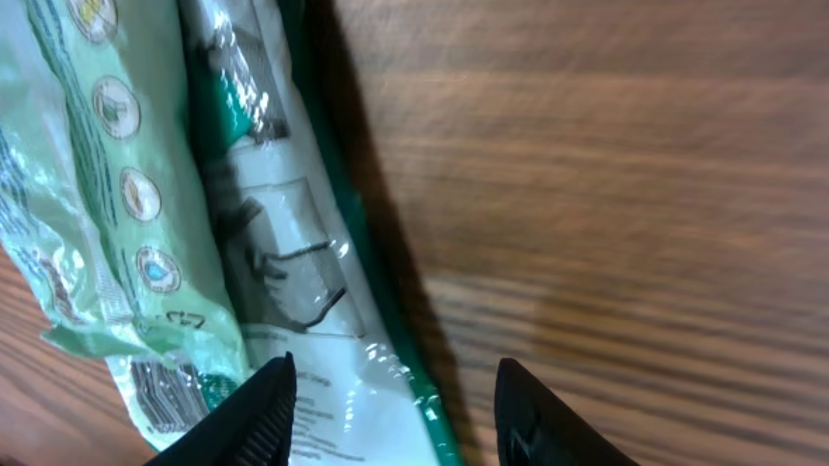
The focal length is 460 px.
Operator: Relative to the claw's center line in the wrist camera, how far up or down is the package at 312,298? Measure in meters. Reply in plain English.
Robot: To line the gripper up with the package at 312,298 in its own frame, it must move 0.010 meters up.
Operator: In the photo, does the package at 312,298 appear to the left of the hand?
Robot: Yes
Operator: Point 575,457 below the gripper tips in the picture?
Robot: Yes.
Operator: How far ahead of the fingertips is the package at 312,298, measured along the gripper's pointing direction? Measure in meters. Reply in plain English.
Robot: Only counting the approach direction, the package at 312,298 is forward of the fingertip plane by 0.014 meters.
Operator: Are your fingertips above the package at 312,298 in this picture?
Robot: No.
